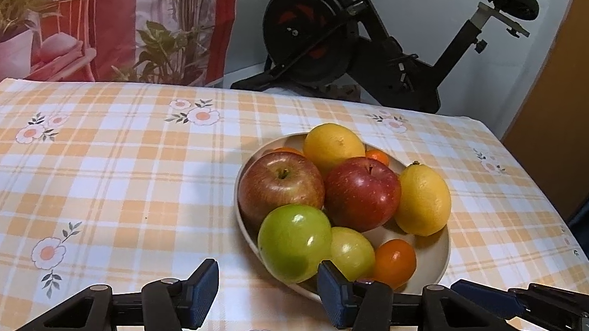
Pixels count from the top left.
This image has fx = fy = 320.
In terms of the image's left and right, which way does the plate at pixel (434, 248) go to reach the green apple at pixel (295, 236)?
left
Left or right: which way does the red apple at pixel (278, 180) travel to reach the plate at pixel (434, 248) in this shot?
right
Given a maximum jaw aperture of 9 cm, is the green apple at pixel (295, 236) narrow enough to be grasped between the jaws?
yes
From what you can see on screen, is the red apple at pixel (278, 180) up or down from the plate at pixel (434, 248)?
up
In image coordinates, must the green apple at pixel (295, 236) move up or down to reach the red apple at pixel (278, 180)?
up
